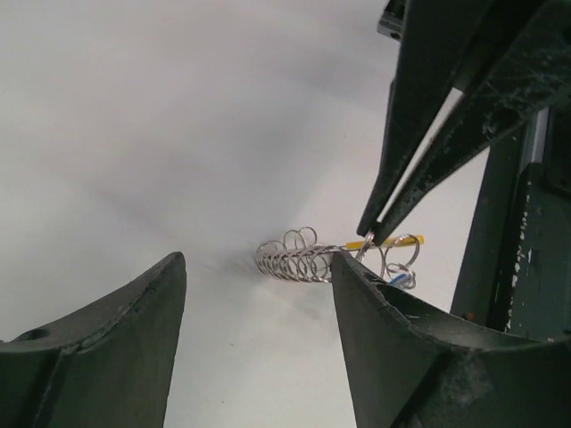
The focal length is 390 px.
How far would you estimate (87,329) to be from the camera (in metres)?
0.074

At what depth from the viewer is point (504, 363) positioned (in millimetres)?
45

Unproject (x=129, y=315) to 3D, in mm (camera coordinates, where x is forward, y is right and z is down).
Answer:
(84, -35, 23)

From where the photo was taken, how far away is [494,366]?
0.047 m

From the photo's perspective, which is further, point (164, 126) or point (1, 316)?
point (164, 126)

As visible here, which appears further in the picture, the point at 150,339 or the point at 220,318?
the point at 220,318

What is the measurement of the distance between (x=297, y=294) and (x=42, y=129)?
0.300 metres

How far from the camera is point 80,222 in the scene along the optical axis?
0.313 meters

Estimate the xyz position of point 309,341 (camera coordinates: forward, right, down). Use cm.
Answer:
(27.5, 1.6, 9.1)

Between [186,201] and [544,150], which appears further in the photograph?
[544,150]

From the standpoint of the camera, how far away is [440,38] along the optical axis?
4.44 inches

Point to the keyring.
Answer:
(297,260)

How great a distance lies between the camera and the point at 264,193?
1.134ft

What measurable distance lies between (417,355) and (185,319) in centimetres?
23.4

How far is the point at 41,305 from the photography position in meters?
0.271

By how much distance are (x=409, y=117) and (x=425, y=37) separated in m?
0.028

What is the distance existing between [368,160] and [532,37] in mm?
281

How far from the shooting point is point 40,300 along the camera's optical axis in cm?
27.3
